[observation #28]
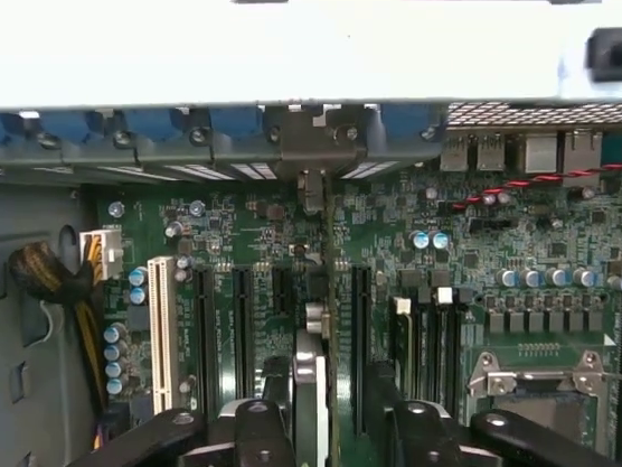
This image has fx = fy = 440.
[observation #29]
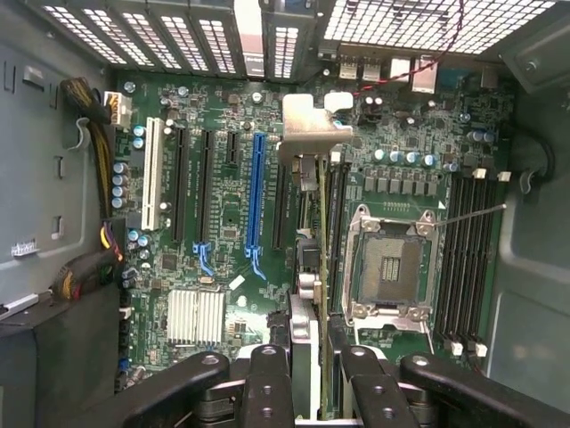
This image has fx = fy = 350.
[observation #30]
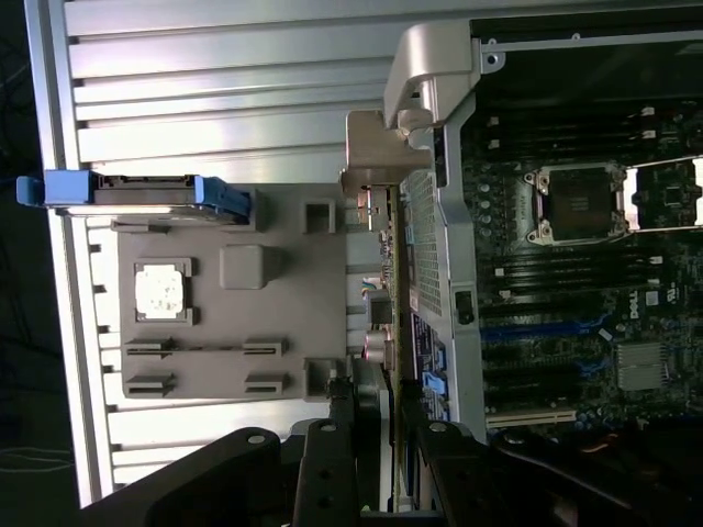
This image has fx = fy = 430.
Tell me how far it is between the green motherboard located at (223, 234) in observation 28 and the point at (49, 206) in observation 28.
3.2 inches
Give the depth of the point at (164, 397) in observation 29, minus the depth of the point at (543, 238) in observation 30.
-12.7 inches
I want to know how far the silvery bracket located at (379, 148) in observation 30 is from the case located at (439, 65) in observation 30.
5.8 inches
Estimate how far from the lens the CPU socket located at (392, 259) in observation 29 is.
11.5 inches
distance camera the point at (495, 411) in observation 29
3.2 inches
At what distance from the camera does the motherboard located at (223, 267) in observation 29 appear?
11.3 inches
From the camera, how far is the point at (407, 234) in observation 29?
11.4 inches
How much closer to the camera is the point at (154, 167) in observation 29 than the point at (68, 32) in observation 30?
5.7 inches
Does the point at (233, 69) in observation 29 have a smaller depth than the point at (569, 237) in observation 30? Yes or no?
Yes
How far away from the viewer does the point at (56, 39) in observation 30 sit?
16.3 inches
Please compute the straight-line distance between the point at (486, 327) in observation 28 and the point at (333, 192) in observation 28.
4.2 inches
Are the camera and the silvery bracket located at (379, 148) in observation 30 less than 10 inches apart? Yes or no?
Yes
